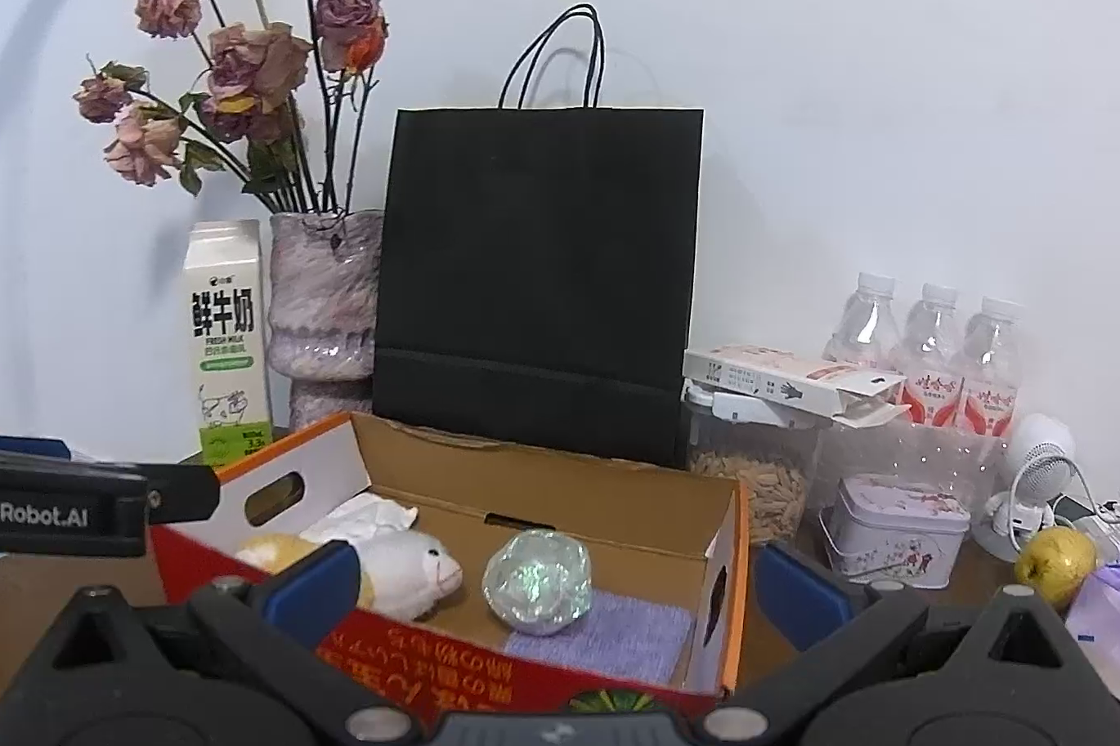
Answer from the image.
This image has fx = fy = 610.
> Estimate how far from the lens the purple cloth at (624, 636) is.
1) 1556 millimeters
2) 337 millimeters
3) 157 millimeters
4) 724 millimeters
2
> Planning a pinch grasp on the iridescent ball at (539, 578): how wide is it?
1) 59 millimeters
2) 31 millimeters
1
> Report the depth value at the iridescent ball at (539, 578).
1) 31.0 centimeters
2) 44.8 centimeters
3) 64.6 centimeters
1
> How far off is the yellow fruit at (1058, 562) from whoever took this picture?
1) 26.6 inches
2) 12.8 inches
2
